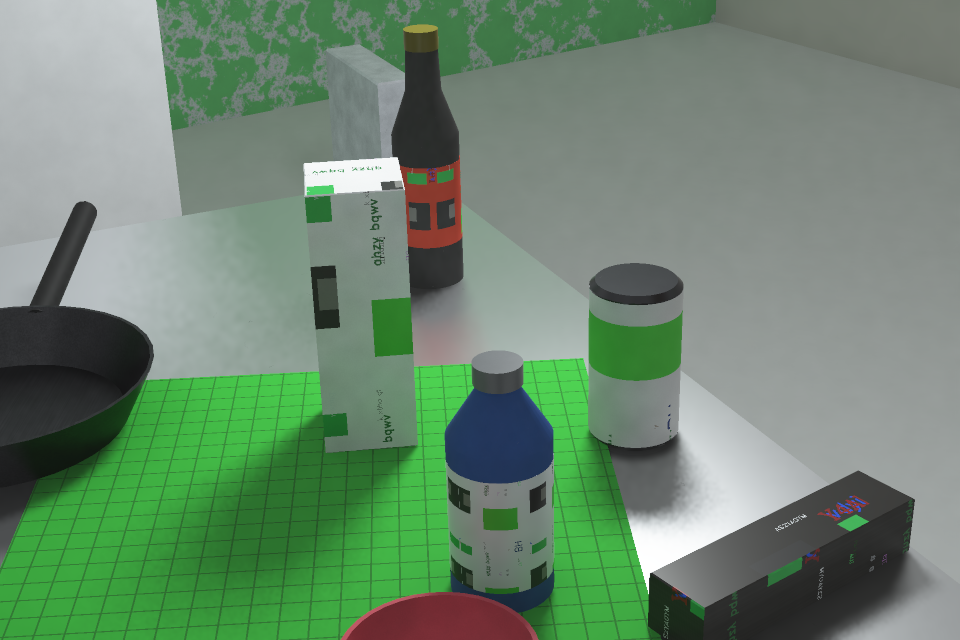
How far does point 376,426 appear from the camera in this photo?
1.04 meters

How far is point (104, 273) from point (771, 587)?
768 mm

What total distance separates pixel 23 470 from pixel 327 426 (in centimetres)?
21.3

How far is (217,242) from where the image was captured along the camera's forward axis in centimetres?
142.3

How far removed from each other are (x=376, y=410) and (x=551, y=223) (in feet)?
7.99

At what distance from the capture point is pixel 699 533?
0.94m

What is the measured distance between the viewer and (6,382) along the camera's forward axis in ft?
3.77

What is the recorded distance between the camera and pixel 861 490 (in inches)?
35.66

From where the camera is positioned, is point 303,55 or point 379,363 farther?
point 303,55

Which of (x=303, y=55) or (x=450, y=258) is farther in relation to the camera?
(x=303, y=55)

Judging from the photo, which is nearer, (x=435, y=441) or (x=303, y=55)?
(x=435, y=441)

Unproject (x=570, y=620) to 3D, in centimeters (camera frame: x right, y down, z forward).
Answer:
(5.4, 17.9, 85.7)

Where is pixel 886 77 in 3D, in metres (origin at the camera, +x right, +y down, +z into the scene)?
(1.270, -0.757, 4.498)

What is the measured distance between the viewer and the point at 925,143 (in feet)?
12.81

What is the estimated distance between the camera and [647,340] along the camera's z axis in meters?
0.99

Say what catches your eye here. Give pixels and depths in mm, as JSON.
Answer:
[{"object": "box", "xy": [781, 562], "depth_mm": 838}]

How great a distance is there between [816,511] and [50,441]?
51.6 cm

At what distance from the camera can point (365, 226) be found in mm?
973
